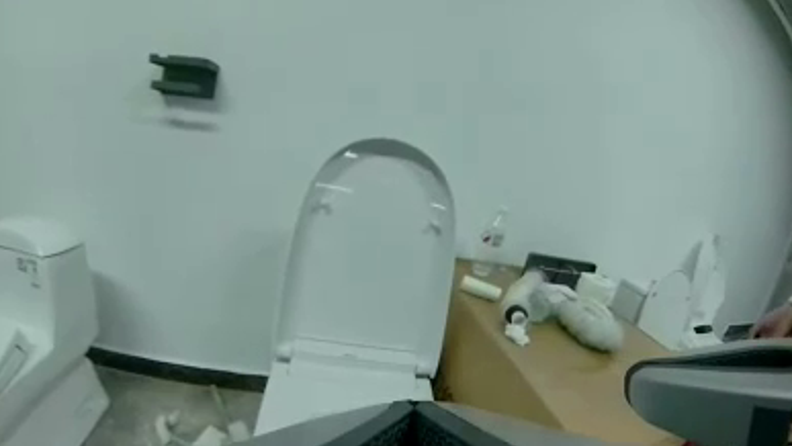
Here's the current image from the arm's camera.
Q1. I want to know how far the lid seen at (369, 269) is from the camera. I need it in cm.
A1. 69.7

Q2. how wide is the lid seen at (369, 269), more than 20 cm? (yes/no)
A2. Yes.

